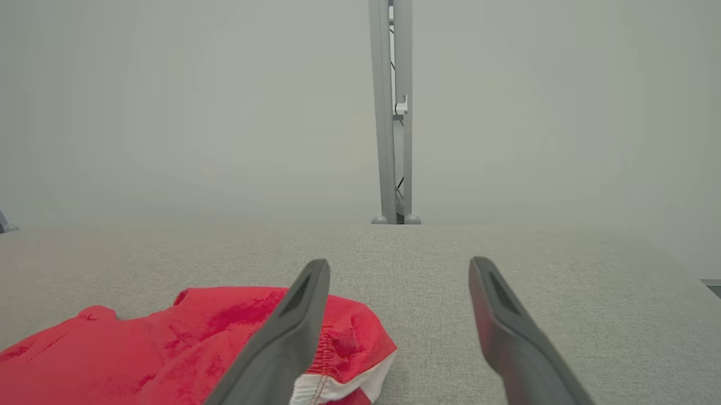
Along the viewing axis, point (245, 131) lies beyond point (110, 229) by 21cm.
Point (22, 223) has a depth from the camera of 94cm.
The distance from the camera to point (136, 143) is 82cm.
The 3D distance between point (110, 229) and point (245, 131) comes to 32cm.
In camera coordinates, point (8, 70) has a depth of 78cm.
